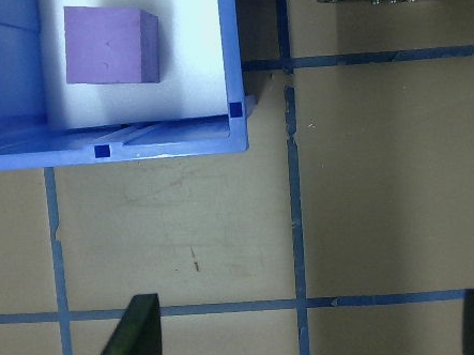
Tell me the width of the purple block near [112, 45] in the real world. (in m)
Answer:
Around 0.074m, I'd say.
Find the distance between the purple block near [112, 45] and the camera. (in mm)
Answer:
I'd say 380mm.
